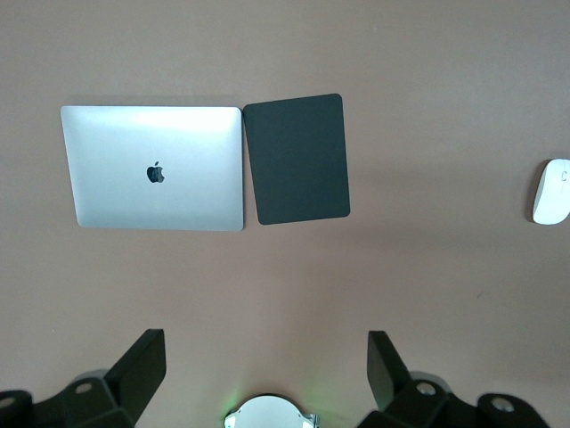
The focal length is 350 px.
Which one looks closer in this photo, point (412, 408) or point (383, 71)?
point (412, 408)

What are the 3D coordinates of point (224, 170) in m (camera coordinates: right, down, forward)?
(-0.107, -0.080, 0.588)

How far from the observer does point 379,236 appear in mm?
622

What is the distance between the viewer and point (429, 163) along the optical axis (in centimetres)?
58.6

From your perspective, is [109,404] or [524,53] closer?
[109,404]

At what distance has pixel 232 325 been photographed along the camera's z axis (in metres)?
0.676

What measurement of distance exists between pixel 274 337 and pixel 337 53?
1.720 ft

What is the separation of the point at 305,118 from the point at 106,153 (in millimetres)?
345

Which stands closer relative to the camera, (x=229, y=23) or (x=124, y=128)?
(x=229, y=23)

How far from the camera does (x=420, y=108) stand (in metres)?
0.563

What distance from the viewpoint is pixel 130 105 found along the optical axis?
1.861 feet

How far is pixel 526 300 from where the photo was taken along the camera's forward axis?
0.647 metres

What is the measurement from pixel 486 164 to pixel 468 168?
0.105ft

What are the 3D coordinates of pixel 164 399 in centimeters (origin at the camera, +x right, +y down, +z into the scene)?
(-26.2, 38.6, 72.6)

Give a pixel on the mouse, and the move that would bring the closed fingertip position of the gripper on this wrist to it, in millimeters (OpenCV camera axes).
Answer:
[552,192], offset (452, -105, 406)

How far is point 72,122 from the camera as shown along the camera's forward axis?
1.886ft

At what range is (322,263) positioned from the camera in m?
0.637

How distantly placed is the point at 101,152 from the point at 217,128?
20.8 cm
